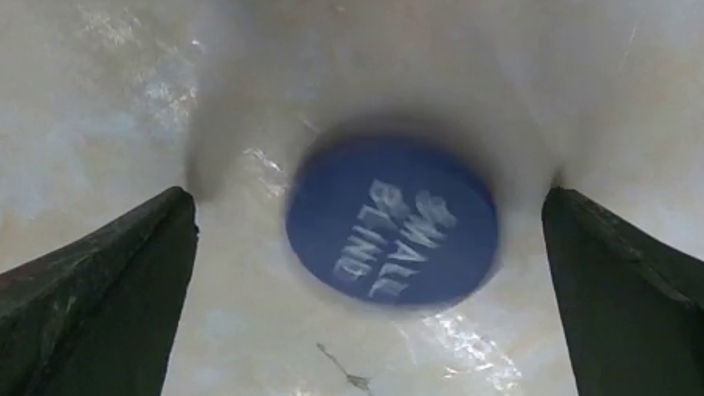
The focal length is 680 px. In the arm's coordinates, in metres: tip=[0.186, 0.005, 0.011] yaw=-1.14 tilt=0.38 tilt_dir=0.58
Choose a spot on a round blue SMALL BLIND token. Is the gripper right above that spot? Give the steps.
Round blue SMALL BLIND token: pixel (393, 212)
Going straight down, the gripper lands at: (373, 199)
Gap right in the picture ≈ 0.005 m
Gap up in the picture ≈ 0.003 m
Picture right, in the arm's axes = (cos(yaw), sin(yaw)) = (cos(-1.14), sin(-1.14)) = (0.418, -0.909)
Picture up, in the arm's axes = (-sin(yaw), cos(yaw)) = (0.909, 0.418)
Move = gap right × picture right + gap up × picture up = 0.005 × (0.418, -0.909) + 0.003 × (0.909, 0.418) = (0.005, -0.003) m
Goal = tip + move = (0.186, 0.005) + (0.005, -0.003) = (0.191, 0.002) m
Distance to move = √(0.005² + (-0.003)²) = 0.006 m
Lined up (within 0.02 m)? 0.006 < 0.02, so yes
